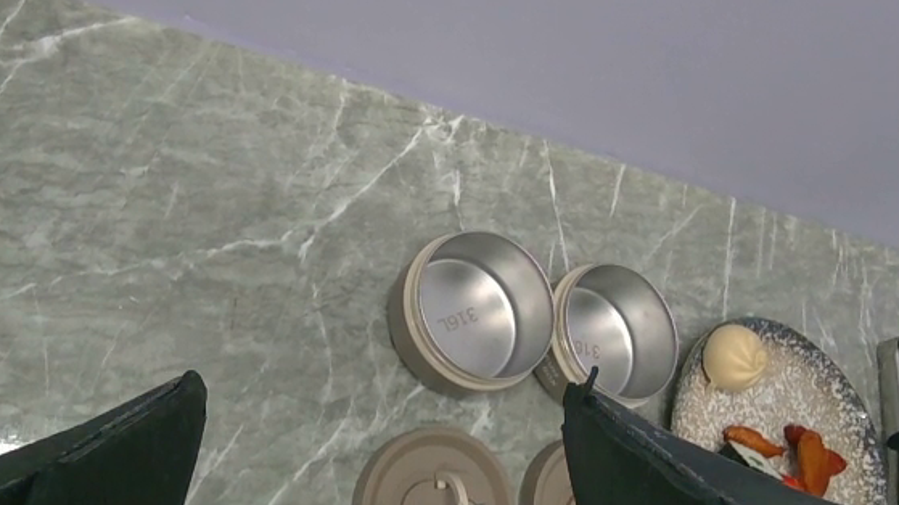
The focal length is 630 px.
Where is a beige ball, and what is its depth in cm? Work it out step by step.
Pixel: (735, 359)
Opposite edges: (735, 325), (735, 391)
Apparent size = 391 − 325 = 66 px
True size ≈ 5.8 cm
Depth = focal length × true size ÷ apparent size = 630 × 5.8 ÷ 66 = 55.4 cm
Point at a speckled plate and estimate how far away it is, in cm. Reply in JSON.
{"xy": [803, 388], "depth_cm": 61.4}
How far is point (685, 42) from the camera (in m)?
0.471
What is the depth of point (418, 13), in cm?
45.2
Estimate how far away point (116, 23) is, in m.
0.442
